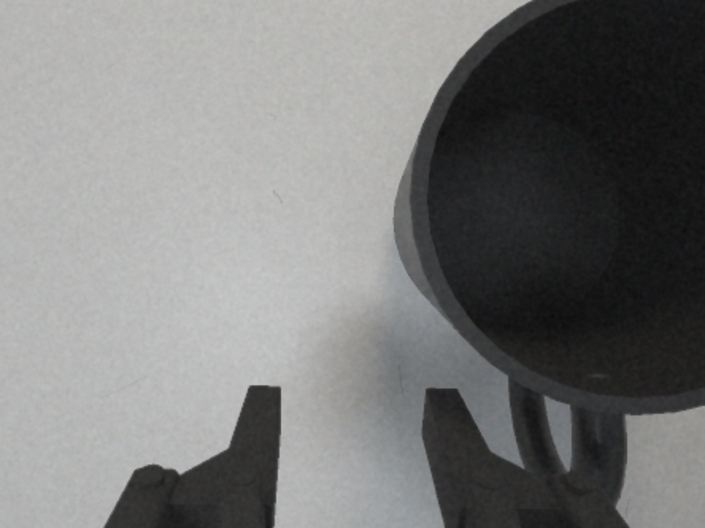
**Can you tell how far the spot at x=635, y=463 is from the camera? Give it in centimeters. Round it. Return JSON.**
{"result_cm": 22}

**I need the actual distance from the spot at x=518, y=94 to the mug at x=621, y=205, not the on-screen one. Give it in centimeters. Round it. Return JSON.**
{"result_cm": 5}

**If you measured straight from the spot at x=234, y=42 to the spot at x=466, y=183 with a ruler, what would you get? Give it in centimeters. Round it. Return JSON.**
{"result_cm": 9}

